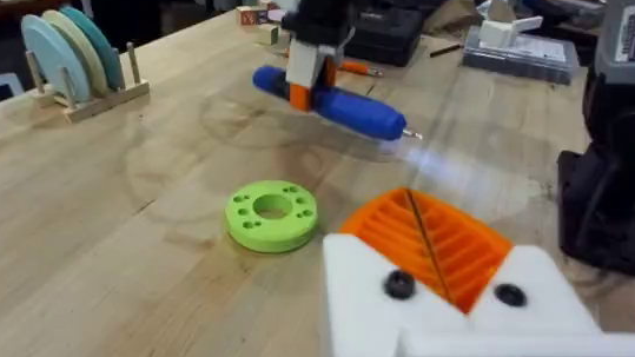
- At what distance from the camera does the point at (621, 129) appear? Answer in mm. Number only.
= 380
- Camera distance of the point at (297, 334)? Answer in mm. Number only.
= 323
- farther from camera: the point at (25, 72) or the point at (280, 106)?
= point at (25, 72)
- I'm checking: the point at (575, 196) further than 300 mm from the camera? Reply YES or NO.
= YES
